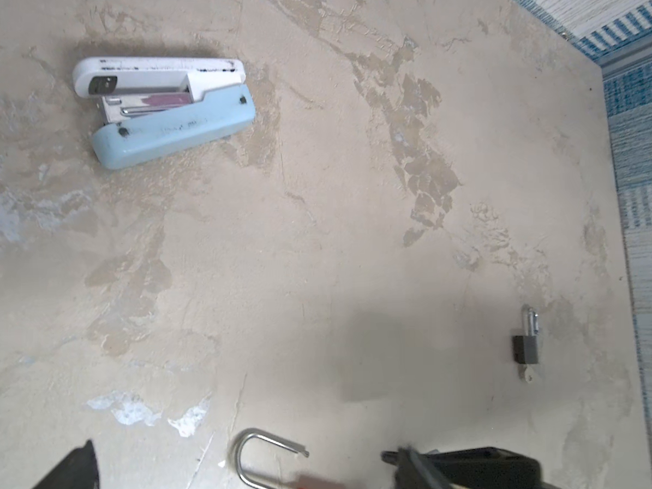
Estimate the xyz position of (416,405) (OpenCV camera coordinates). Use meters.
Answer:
(0.074, 0.131, 0.338)

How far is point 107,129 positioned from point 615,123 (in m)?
0.900

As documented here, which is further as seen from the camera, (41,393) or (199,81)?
(199,81)

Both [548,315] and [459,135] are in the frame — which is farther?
[548,315]

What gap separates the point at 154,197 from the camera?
21.0 centimetres

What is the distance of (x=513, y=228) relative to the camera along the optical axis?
0.493m

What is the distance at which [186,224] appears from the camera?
0.221 m

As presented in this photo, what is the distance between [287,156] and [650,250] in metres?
0.732

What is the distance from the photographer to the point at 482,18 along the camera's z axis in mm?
519

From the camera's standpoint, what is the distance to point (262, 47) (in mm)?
283

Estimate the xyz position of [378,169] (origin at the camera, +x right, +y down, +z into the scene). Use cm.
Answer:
(4.2, -6.2, 35.0)

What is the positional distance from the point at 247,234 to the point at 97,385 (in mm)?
128

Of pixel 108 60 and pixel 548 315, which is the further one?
pixel 548 315

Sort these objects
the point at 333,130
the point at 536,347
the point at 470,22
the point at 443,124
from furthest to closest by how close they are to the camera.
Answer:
1. the point at 470,22
2. the point at 536,347
3. the point at 443,124
4. the point at 333,130

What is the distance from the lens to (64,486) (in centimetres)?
7.0

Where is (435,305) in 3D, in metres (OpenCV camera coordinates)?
(0.098, 0.055, 0.376)

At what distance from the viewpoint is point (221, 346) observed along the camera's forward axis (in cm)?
22.6

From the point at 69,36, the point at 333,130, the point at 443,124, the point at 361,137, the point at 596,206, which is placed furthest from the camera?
the point at 596,206

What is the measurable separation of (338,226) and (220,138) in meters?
0.115

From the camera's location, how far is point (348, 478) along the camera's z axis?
0.279 meters

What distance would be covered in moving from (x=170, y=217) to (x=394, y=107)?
24.9 centimetres

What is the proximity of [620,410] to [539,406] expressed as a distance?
22.8 cm

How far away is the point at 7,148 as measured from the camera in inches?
6.36
